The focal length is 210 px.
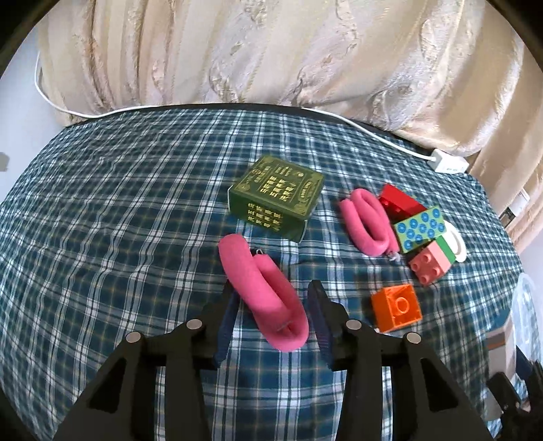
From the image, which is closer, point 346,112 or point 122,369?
point 122,369

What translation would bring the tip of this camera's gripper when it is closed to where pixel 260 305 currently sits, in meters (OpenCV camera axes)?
(-0.005, 0.002, -0.034)

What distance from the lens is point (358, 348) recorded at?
60mm

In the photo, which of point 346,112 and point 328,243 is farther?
point 346,112

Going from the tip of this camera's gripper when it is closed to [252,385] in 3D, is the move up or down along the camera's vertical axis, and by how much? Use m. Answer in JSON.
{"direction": "down", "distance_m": 0.060}

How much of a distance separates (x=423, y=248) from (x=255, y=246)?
162 mm

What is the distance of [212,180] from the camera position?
0.211 meters

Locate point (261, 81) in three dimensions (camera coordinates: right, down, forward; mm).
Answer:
(-19, -286, 332)

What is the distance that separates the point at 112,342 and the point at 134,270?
60 millimetres

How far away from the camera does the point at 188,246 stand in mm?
158

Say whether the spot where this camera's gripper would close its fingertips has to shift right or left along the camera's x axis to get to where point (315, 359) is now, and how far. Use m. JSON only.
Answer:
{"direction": "right", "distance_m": 0.029}

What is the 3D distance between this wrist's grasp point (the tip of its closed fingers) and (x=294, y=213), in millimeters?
53

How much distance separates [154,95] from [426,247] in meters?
0.535

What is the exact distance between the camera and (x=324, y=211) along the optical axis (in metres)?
0.202

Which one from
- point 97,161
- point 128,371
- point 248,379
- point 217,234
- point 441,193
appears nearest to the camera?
point 128,371

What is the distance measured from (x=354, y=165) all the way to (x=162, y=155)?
261mm

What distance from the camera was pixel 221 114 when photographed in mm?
329

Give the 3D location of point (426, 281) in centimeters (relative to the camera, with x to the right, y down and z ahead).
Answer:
(14.6, 4.9, 15.4)

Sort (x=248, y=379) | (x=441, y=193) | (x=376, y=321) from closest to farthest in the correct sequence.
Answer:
(x=248, y=379), (x=376, y=321), (x=441, y=193)

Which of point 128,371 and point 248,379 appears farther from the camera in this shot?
point 248,379

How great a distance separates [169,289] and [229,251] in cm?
6.7

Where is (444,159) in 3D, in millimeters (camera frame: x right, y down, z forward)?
(361, -145, 306)

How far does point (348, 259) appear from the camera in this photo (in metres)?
0.170

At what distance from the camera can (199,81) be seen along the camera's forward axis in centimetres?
32.0

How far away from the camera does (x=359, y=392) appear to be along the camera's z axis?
4.2cm

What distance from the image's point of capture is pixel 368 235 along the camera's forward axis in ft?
0.561

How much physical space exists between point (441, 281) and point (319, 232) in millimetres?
150
